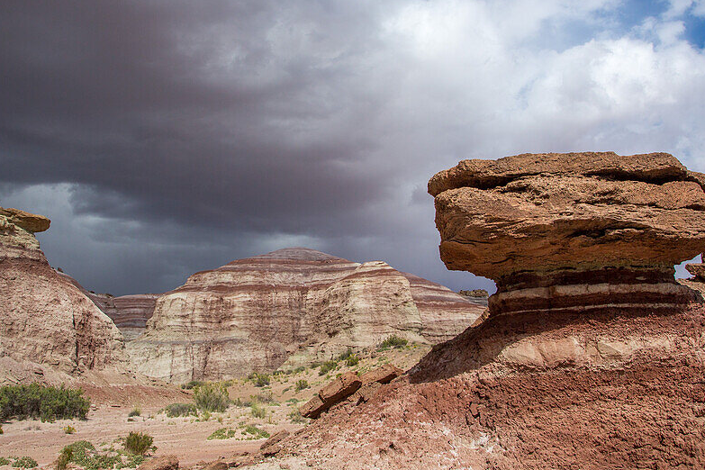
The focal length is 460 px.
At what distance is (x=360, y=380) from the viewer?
32.0 ft

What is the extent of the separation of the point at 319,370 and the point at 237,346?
10.7 meters

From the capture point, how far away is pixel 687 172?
6.87m

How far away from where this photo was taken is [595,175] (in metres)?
6.51

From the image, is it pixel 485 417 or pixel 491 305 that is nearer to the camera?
pixel 485 417

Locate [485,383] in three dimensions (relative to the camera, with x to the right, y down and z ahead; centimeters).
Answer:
(162, 183, 623)

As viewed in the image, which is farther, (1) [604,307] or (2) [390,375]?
(2) [390,375]

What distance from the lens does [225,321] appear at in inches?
1635

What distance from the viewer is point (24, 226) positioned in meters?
24.2

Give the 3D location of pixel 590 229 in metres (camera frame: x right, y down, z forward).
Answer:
(2.87, -0.09, 6.13)

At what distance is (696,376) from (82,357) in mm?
26320

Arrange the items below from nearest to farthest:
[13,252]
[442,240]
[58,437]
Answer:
1. [442,240]
2. [58,437]
3. [13,252]

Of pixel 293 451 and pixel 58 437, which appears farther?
pixel 58 437

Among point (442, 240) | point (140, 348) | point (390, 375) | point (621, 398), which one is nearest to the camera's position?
point (621, 398)

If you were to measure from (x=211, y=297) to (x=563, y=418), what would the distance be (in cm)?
4011

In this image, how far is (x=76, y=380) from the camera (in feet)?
73.4

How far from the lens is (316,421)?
8047 mm

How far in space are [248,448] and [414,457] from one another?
6893 mm

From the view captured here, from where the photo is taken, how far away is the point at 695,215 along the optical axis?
20.8ft

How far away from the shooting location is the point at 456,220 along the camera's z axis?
6.28m

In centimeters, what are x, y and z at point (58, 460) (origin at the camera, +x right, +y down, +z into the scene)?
(-573, 439, 875)

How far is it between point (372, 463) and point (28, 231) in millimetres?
26408

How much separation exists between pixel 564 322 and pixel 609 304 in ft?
1.96
